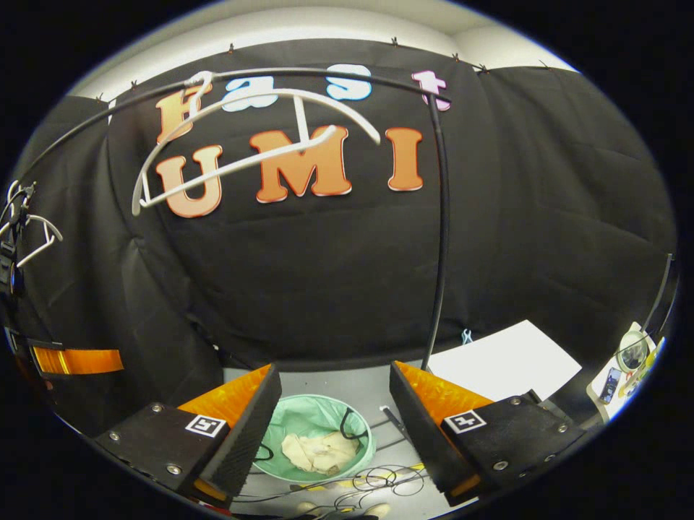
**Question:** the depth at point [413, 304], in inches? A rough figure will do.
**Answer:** Point [413, 304] sits about 41in away.

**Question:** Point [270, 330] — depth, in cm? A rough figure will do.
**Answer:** I'd say 104cm.

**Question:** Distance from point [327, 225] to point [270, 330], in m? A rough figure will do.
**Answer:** The distance is about 0.64m.

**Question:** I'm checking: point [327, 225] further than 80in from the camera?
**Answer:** no

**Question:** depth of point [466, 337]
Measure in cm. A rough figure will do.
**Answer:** About 117cm from the camera.

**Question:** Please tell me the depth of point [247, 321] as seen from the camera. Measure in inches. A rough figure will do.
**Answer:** Point [247, 321] sits about 40in away.

